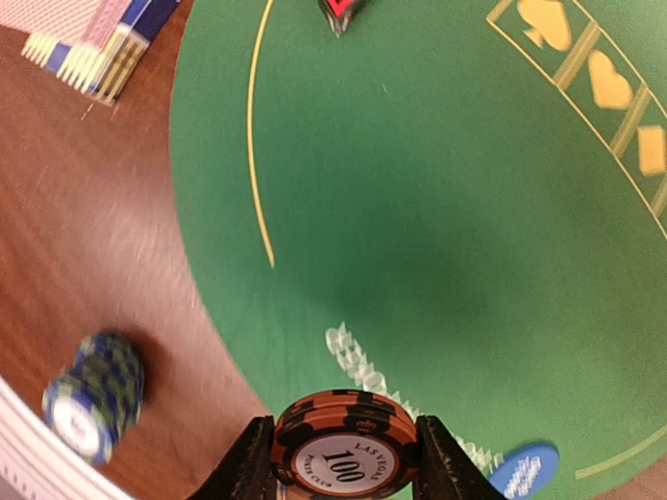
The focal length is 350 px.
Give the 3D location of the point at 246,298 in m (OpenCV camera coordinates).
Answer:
(-0.038, 0.021, 0.143)

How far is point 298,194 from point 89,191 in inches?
4.05

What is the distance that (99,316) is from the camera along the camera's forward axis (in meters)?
0.15

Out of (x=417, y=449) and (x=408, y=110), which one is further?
(x=408, y=110)

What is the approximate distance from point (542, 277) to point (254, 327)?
0.13 meters

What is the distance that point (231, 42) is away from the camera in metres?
0.13

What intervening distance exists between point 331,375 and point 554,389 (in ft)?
0.39

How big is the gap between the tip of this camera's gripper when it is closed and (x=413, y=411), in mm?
73

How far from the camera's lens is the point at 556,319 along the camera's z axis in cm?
14.7

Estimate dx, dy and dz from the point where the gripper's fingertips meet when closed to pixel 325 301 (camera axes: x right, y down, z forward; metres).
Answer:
(-0.007, -0.033, 0.052)

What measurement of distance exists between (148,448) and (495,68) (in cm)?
26.2

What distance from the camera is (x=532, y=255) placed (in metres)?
0.14

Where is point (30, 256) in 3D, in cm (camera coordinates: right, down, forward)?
(-16.8, 0.5, 14.2)

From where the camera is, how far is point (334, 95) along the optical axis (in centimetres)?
13.1

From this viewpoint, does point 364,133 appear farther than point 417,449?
Yes

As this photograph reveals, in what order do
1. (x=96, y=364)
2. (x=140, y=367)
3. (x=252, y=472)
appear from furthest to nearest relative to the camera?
(x=140, y=367), (x=96, y=364), (x=252, y=472)

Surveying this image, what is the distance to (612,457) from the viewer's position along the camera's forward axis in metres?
0.17

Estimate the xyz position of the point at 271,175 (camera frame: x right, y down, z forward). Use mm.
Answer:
(-26, -28, 136)

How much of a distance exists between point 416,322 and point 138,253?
0.416ft

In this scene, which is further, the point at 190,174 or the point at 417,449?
the point at 190,174

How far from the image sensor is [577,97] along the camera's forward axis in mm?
131

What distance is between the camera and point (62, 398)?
4.17 inches

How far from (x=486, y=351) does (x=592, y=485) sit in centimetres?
17.1

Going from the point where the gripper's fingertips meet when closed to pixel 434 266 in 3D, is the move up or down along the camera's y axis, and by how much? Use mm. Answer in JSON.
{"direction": "up", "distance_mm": 47}

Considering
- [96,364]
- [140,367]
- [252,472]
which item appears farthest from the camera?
[140,367]

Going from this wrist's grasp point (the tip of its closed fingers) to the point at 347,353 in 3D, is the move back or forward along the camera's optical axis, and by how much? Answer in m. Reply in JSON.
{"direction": "forward", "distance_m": 0.055}

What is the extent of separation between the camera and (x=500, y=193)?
138mm
